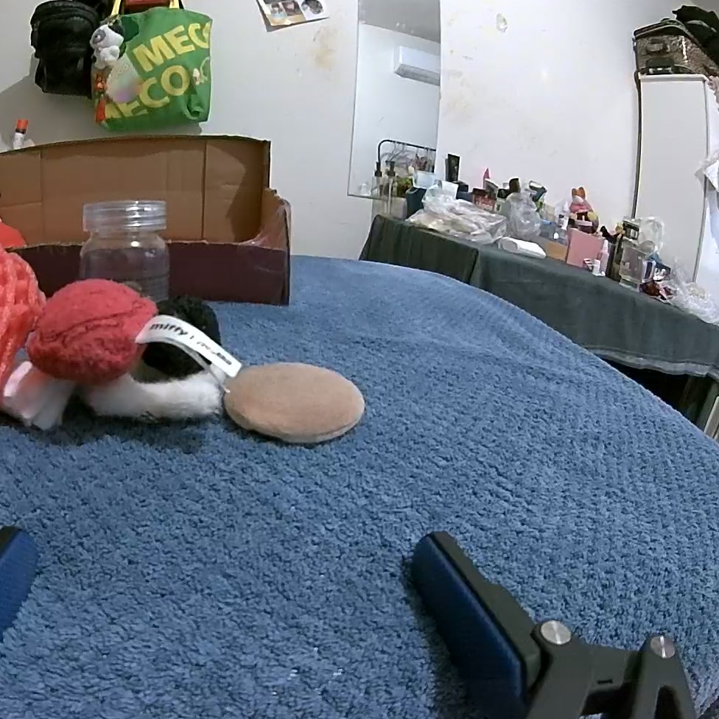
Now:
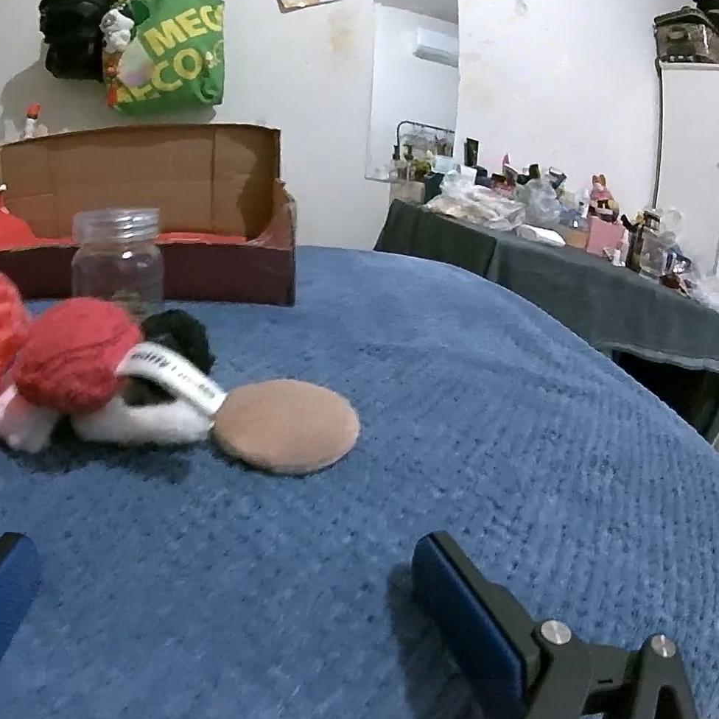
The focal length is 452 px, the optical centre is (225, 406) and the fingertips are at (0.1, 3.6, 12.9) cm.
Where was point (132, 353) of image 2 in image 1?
[152, 323]
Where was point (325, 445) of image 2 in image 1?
[334, 418]
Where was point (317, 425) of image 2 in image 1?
[325, 400]
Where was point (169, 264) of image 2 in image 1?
[173, 259]
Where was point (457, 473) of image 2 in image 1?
[459, 444]
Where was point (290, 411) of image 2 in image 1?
[298, 388]
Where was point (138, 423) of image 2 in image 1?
[152, 398]
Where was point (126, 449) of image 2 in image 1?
[139, 423]
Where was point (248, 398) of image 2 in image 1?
[257, 377]
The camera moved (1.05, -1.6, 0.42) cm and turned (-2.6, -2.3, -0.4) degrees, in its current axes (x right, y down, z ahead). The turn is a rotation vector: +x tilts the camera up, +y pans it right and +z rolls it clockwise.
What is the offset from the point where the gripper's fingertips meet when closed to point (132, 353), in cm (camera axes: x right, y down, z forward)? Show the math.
Same point in image 1: (152, 323)
Lens distortion: small
Without the rotation = (152, 323) rotated by (2.6, 2.3, 0.4) degrees = (171, 302)
Parallax in y = 302 − 353 = -51 px
Pixels from centre = 302 − 406 = -104 px
Depth = (focal length × move down − pixels from centre × move ahead) ÷ parallax = (452 × (-1.6) − (-104) × 0.42) ÷ (-51) = (-723.2 − (-43.68)) ÷ (-51) = -679.52 ÷ (-51) = 13.3 cm
Right of the camera = (x − centre x) × depth ÷ focal length = (132 − 225) × 13.3 ÷ 452 = -2.7 cm
Down from the camera = (y − centre y) × depth ÷ focal length = (353 − 406) × 13.3 ÷ 452 = -1.6 cm
Offset = (right, down, depth) − fingertips = (-2.7, -1.6, 13.3) − (0.1, 3.6, 12.9) = (-2.8, -5.2, 0.4) cm
Between the fingers? no
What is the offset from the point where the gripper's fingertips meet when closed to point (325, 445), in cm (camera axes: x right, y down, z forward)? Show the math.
Same point in image 1: (334, 418)
Lens distortion: small
Without the rotation = (334, 418) rotated by (2.6, 2.3, 0.4) degrees = (353, 398)
Parallax in y = 398 − 445 = -47 px
Pixels from centre = 398 − 406 = -8 px
Depth = (focal length × move down − pixels from centre × move ahead) ÷ parallax = (452 × (-1.6) − (-8) × 0.42) ÷ (-47) = (-723.2 − (-3.36)) ÷ (-47) = -719.84 ÷ (-47) = 15.3 cm
Right of the camera = (x − centre x) × depth ÷ focal length = (325 − 225) × 15.3 ÷ 452 = 3.4 cm
Down from the camera = (y − centre y) × depth ÷ focal length = (445 − 406) × 15.3 ÷ 452 = 1.3 cm
Offset = (right, down, depth) − fingertips = (3.4, 1.3, 15.3) − (0.1, 3.6, 12.9) = (3.3, -2.3, 2.4) cm
Between the fingers? no
